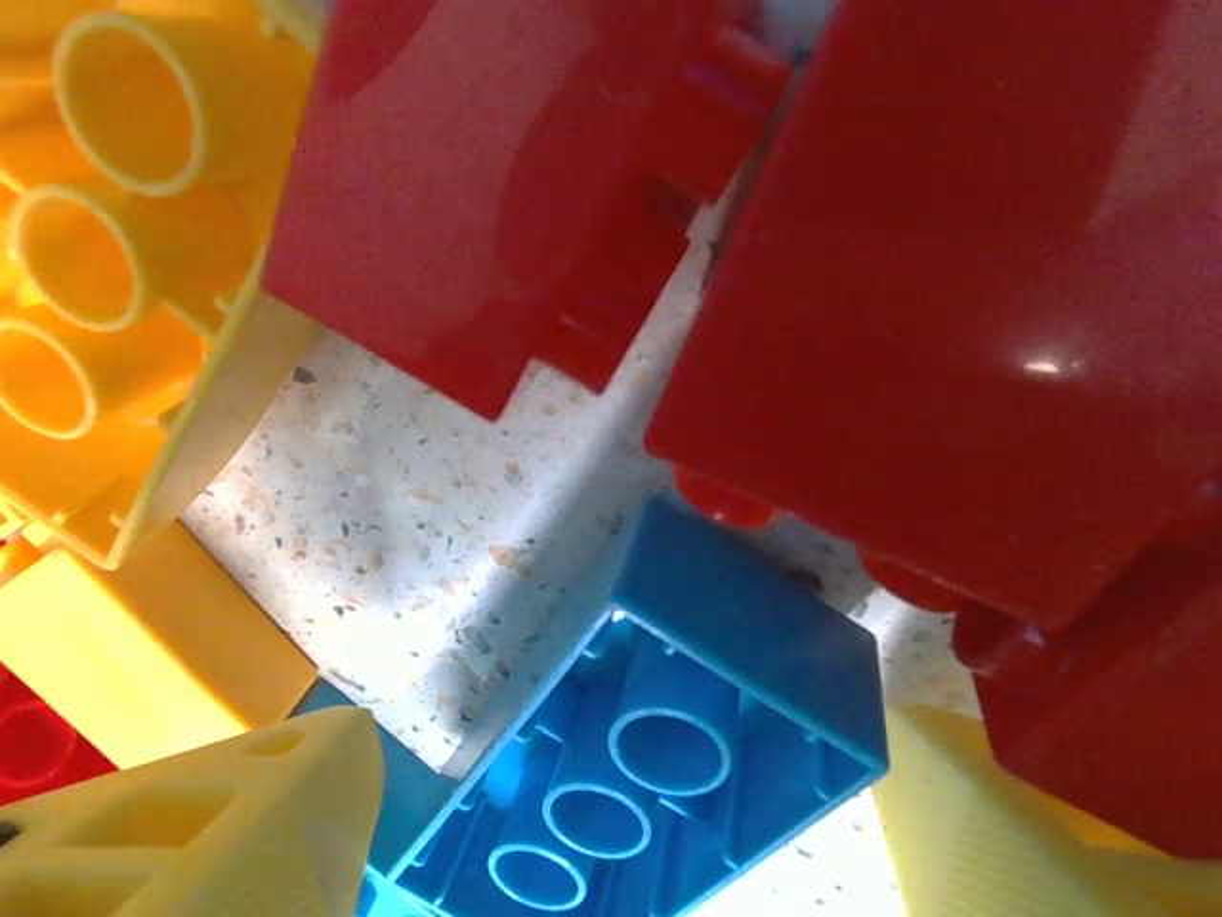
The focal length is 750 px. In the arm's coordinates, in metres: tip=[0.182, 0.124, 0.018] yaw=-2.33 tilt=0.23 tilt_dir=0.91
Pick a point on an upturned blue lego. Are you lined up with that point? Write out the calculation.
Upturned blue lego: at (669, 765)
Spot straight below the gripper: (625, 743)
Error right in the picture ≈ 0.007 m
Error up in the picture ≈ 0.010 m (measured in the arm's xy plane; from this camera angle, the point appears below the landing spot)
Picture right, in the arm's axes = (cos(yaw), sin(yaw)) = (cos(-2.33), sin(-2.33)) = (-0.688, -0.725)
Picture up, in the arm's axes = (-sin(yaw), cos(yaw)) = (0.725, -0.688)
Move = error right * picture right + error up * picture up = 0.007 * (-0.688, -0.725) + 0.010 * (0.725, -0.688) = (0.002, -0.012) m
Target = tip + move = (0.182, 0.124) + (0.002, -0.012) = (0.184, 0.112) m
Distance to move = sqrt(0.002^2 + (-0.012)^2) = 0.012 m
Lined up (within 0.02 m)? 0.012 < 0.02, so yes
